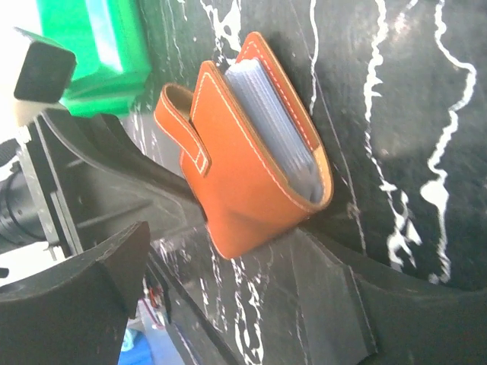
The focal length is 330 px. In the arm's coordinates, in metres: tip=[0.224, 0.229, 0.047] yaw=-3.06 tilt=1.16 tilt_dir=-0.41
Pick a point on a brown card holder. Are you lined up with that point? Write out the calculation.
Brown card holder: at (250, 201)
Spot straight below the gripper: (242, 215)
Gap right in the picture ≈ 0.009 m
Gap up in the picture ≈ 0.011 m
Picture right, in the arm's axes = (cos(yaw), sin(yaw)) = (cos(-3.06), sin(-3.06)) = (-0.997, -0.082)
Picture up, in the arm's axes = (-sin(yaw), cos(yaw)) = (0.082, -0.997)
Move = gap right × picture right + gap up × picture up = 0.009 × (-0.997, -0.082) + 0.011 × (0.082, -0.997) = (-0.008, -0.012) m
Goal = tip + move = (0.224, 0.229) + (-0.008, -0.012) = (0.216, 0.217) m
Length of the move = √((-0.008)² + (-0.012)²) = 0.014 m
Lined up (within 0.02 m)? 0.014 < 0.02, so yes
